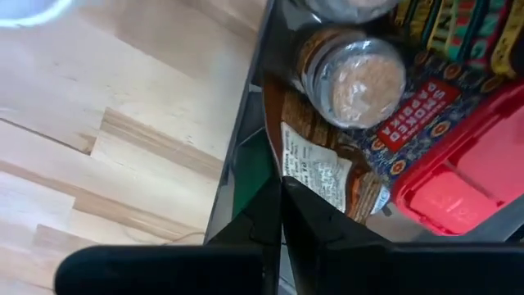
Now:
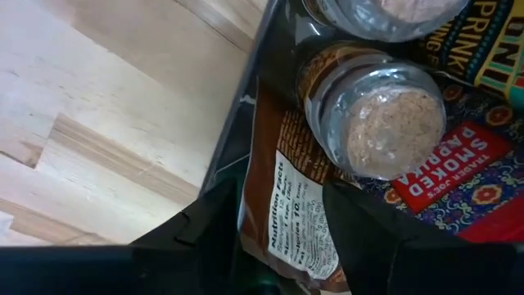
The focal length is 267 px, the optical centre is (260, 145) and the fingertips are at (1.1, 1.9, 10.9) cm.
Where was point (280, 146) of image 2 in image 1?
[285, 118]
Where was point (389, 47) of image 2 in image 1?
[364, 26]
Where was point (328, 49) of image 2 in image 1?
[316, 33]
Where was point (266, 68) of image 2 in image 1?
[269, 56]
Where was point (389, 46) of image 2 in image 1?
[363, 26]
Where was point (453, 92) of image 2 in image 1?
[421, 57]
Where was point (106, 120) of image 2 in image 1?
[145, 110]
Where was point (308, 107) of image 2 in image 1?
[304, 80]
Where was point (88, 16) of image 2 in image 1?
[124, 25]
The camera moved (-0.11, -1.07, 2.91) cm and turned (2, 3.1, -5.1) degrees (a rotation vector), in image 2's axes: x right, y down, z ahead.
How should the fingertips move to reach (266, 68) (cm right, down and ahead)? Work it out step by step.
Same point in image 1: (269, 56)
Lens distortion: small
Corrected for the turn = (269, 56) rotated by (-2, -3.1, 5.1) degrees = (262, 67)
Parallax in x = 262 - 266 = -4 px, too small to triangulate
Depth ≈ 12.8 cm
Right of the camera = (x - centre x) * depth / focal length = (266 - 260) * 12.8 / 267 = 0.3 cm
Down from the camera = (y - centre y) * depth / focal length = (68 - 145) * 12.8 / 267 = -3.7 cm
Offset = (right, down, depth) - fingertips = (0.3, -3.7, 12.8) - (1.1, 1.9, 10.9) = (-0.8, -5.6, 1.9) cm
Between the fingers? no
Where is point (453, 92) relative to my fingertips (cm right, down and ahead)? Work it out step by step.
Same point in image 1: (421, 57)
Lens distortion: small
Corrected for the turn = (421, 57) rotated by (-2, -3.1, 5.1) degrees = (407, 83)
Parallax in x = 407 - 453 = -46 px
Pixels from centre = 407 - 260 = 147 px
Depth = (focal length * move right - pixels from centre * move ahead) / parallax = (267 * (-0.11) - 147 * 2.91) / (-46) = (-29.37 - 427.77) / (-46) = -457.14 / (-46) = 9.9 cm
Right of the camera = (x - centre x) * depth / focal length = (453 - 260) * 9.9 / 267 = 7.2 cm
Down from the camera = (y - centre y) * depth / focal length = (92 - 145) * 9.9 / 267 = -2.0 cm
Offset = (right, down, depth) - fingertips = (7.2, -2.0, 9.9) - (1.1, 1.9, 10.9) = (6.1, -3.9, -1.0) cm
Between the fingers? no
